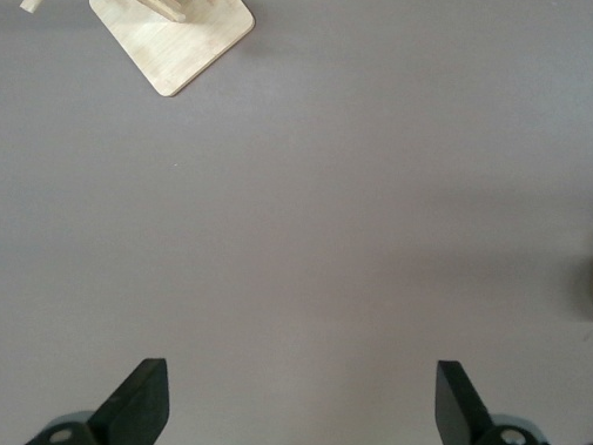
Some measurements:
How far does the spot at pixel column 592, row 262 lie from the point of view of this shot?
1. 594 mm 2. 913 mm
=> 1.
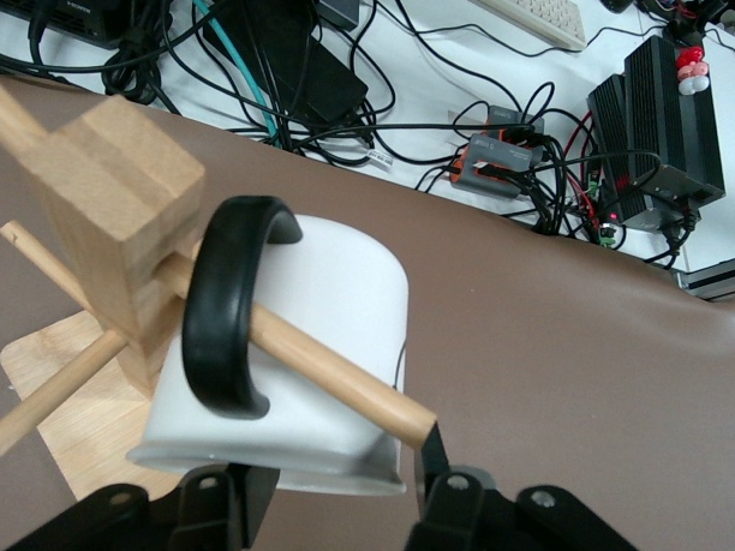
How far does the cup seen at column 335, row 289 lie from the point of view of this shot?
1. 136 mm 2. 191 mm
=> 1.
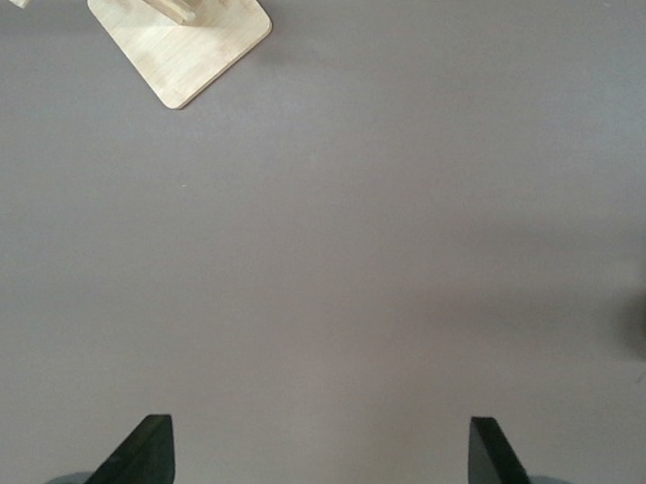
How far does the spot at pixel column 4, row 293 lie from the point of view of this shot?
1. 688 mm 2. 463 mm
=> 1.
